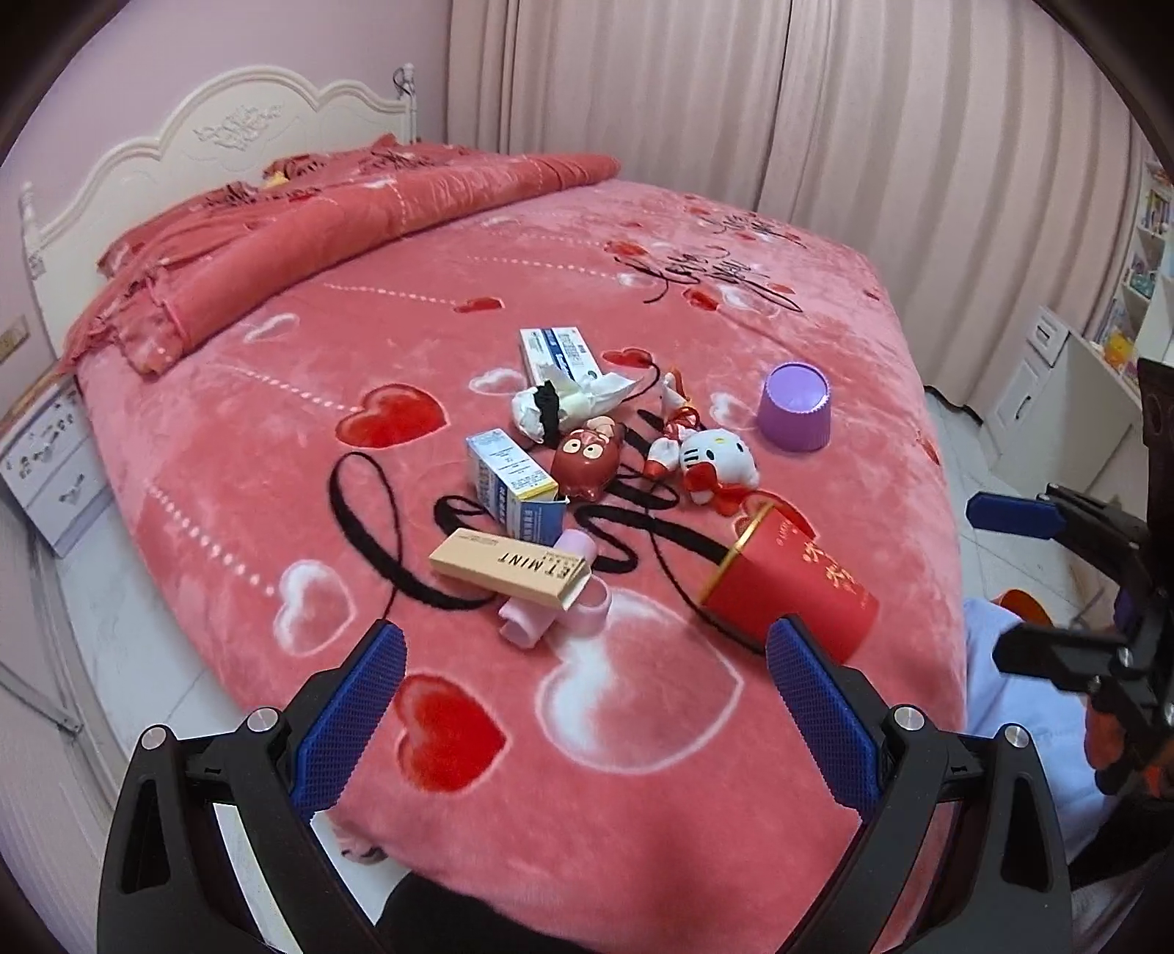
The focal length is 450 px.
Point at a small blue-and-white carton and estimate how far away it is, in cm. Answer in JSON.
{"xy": [511, 483], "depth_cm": 24.4}
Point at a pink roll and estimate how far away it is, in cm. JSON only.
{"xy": [528, 624], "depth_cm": 20.7}
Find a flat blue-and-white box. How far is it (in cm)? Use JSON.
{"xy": [563, 354], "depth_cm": 38.3}
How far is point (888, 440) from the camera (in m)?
0.378
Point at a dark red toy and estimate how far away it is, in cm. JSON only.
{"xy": [588, 461], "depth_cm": 27.9}
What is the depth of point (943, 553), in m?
0.299
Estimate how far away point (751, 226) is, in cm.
102.0
